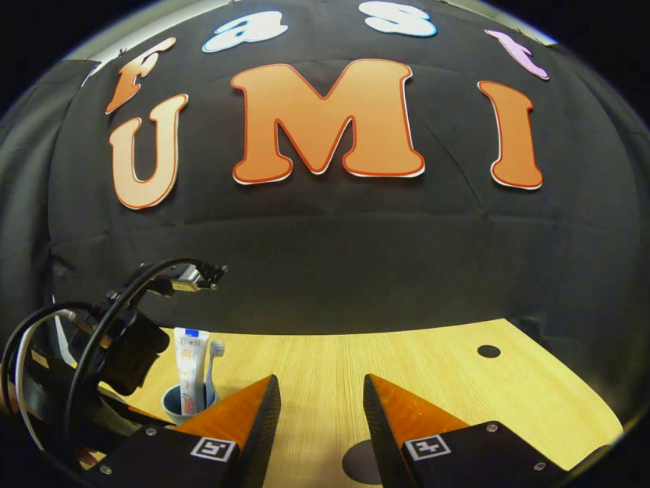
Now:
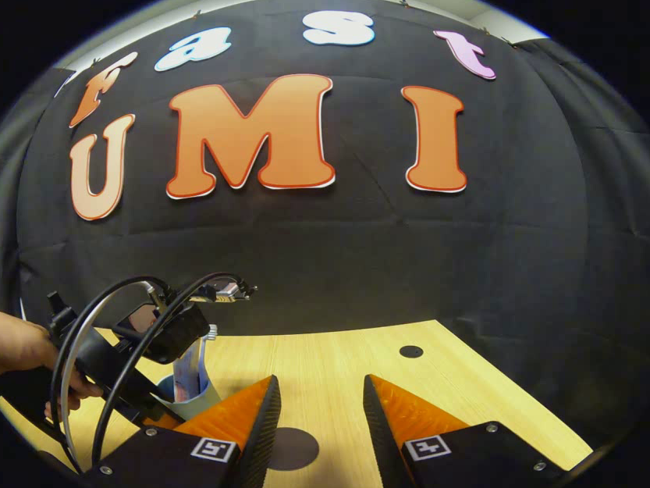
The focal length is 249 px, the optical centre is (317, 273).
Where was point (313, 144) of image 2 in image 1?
[400, 131]
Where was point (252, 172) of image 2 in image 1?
[335, 158]
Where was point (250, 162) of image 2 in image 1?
[332, 146]
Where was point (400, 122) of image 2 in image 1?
[481, 115]
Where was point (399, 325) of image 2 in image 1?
[471, 324]
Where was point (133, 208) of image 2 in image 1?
[190, 195]
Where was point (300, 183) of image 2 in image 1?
[388, 172]
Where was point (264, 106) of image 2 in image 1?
[342, 88]
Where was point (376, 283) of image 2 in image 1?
[458, 281]
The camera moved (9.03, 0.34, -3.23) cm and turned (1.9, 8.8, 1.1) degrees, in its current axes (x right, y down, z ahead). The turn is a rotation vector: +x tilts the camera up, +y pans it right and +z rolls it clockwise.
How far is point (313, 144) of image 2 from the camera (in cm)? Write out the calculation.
In image 1: (400, 131)
Lens distortion: too large to triangulate
Estimated depth ≈ 41.7 cm
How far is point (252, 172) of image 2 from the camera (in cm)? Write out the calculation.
In image 1: (335, 158)
Lens distortion: too large to triangulate
Estimated depth ≈ 43.5 cm
